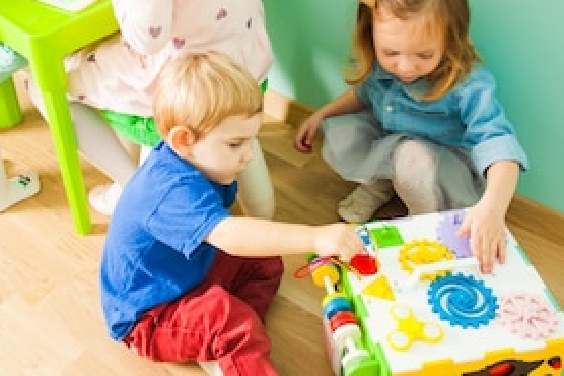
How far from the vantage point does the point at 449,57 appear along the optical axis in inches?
49.7

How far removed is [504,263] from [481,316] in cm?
11

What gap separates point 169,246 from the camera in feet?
3.72

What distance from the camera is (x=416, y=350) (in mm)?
996

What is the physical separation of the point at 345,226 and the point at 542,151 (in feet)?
1.67

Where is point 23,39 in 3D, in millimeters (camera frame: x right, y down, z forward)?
(-435, -249, 1200)

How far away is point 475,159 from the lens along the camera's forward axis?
4.14 feet

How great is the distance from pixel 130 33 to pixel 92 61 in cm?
19

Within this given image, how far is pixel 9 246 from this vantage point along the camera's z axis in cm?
147

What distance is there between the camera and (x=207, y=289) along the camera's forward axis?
1196mm

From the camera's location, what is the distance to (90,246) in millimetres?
1474

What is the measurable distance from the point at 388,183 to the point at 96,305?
2.02ft

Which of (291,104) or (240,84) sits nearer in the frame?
(240,84)

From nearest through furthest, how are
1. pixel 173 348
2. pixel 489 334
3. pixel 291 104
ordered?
pixel 489 334 → pixel 173 348 → pixel 291 104

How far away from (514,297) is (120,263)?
57cm

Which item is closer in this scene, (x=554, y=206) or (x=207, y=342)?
(x=207, y=342)

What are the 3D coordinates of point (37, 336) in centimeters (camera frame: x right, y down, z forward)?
(-44, 27, 131)

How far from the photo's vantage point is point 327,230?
3.47 ft

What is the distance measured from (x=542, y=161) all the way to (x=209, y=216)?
2.28 ft

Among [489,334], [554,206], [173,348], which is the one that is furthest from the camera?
[554,206]

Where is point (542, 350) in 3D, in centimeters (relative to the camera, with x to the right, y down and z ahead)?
(32, 20, 101)

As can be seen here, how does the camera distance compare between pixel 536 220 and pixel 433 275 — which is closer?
pixel 433 275

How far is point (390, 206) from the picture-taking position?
61.7 inches
